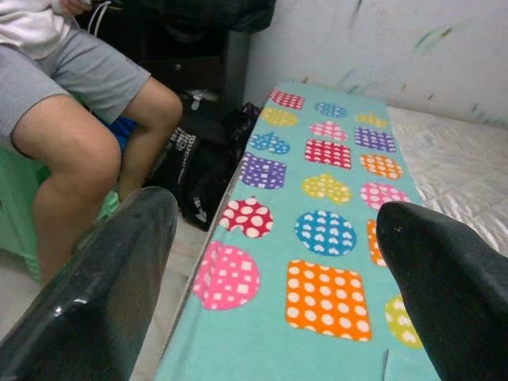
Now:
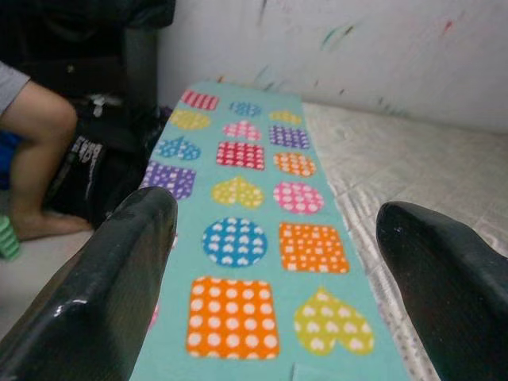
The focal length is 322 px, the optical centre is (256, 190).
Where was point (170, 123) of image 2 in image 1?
[261, 119]
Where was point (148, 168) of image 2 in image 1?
[244, 158]
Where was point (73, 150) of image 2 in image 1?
[171, 139]
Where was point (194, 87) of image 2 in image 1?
[281, 87]
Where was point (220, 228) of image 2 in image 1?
[311, 218]
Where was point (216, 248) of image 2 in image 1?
[308, 236]
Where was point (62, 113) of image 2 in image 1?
[172, 106]
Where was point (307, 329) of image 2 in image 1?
[398, 322]
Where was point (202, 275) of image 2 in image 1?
[297, 258]
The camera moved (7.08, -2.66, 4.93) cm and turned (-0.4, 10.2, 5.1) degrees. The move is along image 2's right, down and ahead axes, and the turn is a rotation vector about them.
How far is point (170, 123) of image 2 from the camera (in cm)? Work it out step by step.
Match in image 1: (261, 119)
Lens distortion: small
With the camera's turn undone = (261, 119) rotated by (0.4, -10.2, -5.1) degrees = (197, 118)
Shift in x = 197 − 170 = 27 px
Pixels from centre = 197 − 256 = -59 px
Depth = (focal length × move right − pixels from centre × move ahead) / shift = (322 × 7.08 − (-59) × 4.93) / 27 = (2279.76 − (-290.87)) / 27 = 2570.63 / 27 = 95.2 cm
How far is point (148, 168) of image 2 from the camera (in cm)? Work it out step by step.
Match in image 1: (244, 158)
Lens distortion: small
With the camera's turn undone = (244, 158) rotated by (0.4, -10.2, -5.1) degrees = (183, 159)
Shift in x = 183 − 148 = 35 px
Pixels from centre = 183 − 256 = -73 px
Depth = (focal length × move right − pixels from centre × move ahead) / shift = (322 × 7.08 − (-73) × 4.93) / 35 = (2279.76 − (-359.89)) / 35 = 2639.65 / 35 = 75.4 cm
